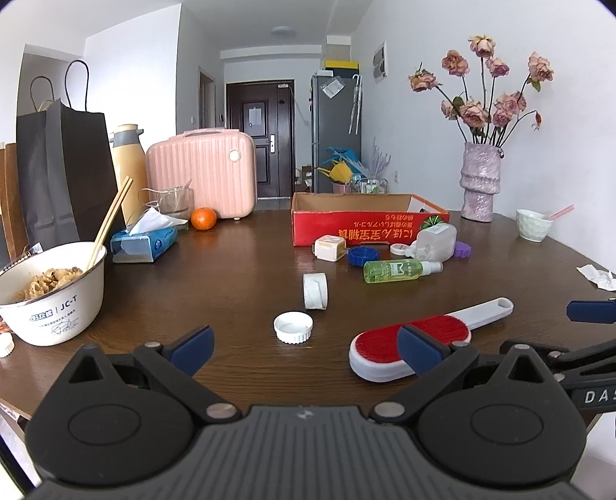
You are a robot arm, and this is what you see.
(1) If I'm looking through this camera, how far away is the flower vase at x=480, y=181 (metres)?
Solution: Around 0.722 metres.
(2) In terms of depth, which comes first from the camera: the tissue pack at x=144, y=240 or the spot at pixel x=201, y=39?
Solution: The tissue pack at x=144, y=240.
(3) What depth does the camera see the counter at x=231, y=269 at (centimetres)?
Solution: Around 46.5 centimetres.
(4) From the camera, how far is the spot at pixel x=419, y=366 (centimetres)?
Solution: Around 10.9 centimetres.
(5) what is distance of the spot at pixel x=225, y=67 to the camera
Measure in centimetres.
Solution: Around 403.2 centimetres.
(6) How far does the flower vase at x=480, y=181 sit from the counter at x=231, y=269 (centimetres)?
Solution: Around 73.0 centimetres.
